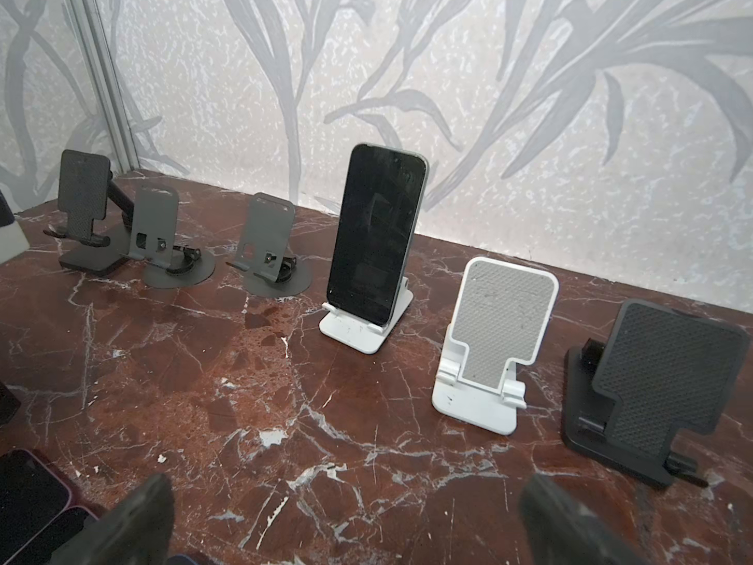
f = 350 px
* **depth of the white phone stand near (495,331):** 27.4 cm
* **the white phone stand near (495,331) length estimate:** 12.2 cm
